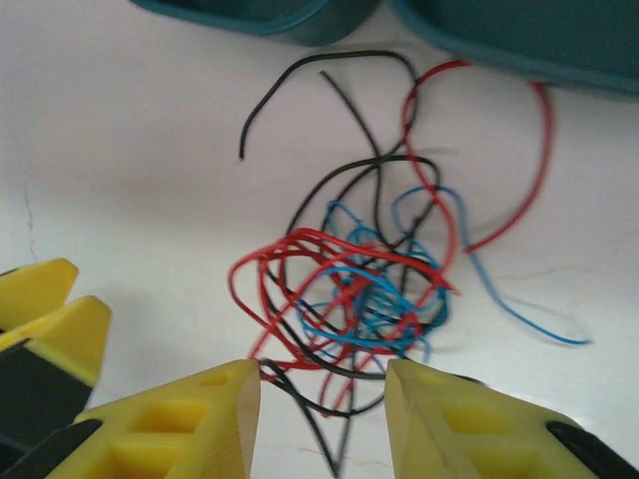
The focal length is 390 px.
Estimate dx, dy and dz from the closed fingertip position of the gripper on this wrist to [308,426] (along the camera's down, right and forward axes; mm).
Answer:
(102, -8, 189)

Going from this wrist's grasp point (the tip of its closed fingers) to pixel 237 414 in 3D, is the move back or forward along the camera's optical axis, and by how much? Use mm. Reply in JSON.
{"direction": "back", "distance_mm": 22}

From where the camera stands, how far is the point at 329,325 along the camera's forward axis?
256 mm

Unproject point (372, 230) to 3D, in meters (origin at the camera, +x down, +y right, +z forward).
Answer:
(-0.006, 0.034, 0.243)

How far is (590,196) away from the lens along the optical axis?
0.636 feet

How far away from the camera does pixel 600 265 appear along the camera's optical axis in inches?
7.73

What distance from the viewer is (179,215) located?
0.999ft

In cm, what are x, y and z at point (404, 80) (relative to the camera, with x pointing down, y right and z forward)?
(-9.1, 5.0, 22.3)

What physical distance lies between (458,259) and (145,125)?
0.25 m

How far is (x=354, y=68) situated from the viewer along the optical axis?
0.23 m

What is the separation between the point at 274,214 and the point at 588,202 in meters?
0.18

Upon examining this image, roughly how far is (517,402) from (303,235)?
138 millimetres

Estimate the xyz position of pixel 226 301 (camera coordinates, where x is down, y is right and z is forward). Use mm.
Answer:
(47, -69, 297)

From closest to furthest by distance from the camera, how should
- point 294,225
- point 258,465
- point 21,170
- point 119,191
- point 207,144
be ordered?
point 294,225 < point 207,144 < point 258,465 < point 119,191 < point 21,170

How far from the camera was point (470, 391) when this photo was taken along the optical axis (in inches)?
2.90

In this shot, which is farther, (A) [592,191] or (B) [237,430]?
(A) [592,191]

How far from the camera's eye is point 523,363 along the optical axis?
0.22 metres

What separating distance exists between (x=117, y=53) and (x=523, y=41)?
29.0 cm

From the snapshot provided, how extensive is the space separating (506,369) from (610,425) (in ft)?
0.18

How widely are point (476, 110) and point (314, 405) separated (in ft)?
0.68

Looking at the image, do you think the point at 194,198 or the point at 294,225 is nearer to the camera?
the point at 294,225

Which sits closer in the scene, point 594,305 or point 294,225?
point 594,305

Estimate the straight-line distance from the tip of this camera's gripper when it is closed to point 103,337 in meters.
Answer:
0.14

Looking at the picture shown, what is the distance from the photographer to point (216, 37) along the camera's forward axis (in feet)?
0.89

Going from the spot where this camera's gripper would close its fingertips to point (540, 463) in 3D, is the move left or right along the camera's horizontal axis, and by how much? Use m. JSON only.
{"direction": "right", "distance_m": 0.031}

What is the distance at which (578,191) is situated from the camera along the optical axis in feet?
0.64

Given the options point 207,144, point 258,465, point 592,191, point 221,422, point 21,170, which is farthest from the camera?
point 21,170
